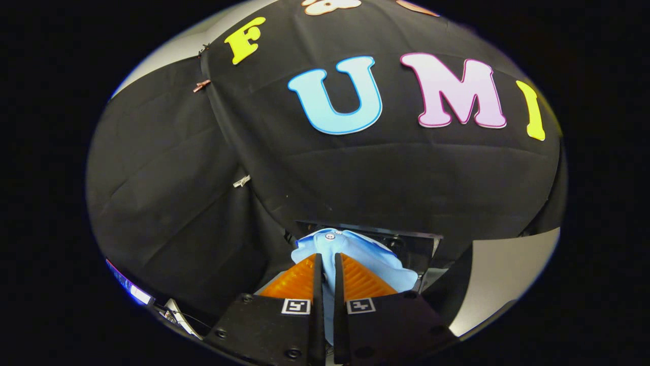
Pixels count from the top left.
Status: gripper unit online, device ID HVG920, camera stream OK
### Which one is less deep in the scene, the black booth cloth @ (203, 203) or the spot at (402, 132)?
spot at (402, 132)

### From the camera, how far is the spot at (292, 118) (centimetres)?
62.9

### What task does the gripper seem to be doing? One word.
Grasping

### How far from the camera would you say the spot at (240, 109) is (centimetres)?
68.0

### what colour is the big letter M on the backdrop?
Pinkish purple

### Tell me the distance from the viewpoint to the spot at (399, 181). [centimetres]
62.3

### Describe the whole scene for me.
A fisheye wrist view shows a two-jaw gripper with orange pads and black-and-white markers, with light blue fabric at its jaws. Behind it hangs a black cloth backdrop with colourful letters, including F, U, M and I. Light grey surfaces show at the upper left and lower right.

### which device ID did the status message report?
The reported device ID is HVG920.

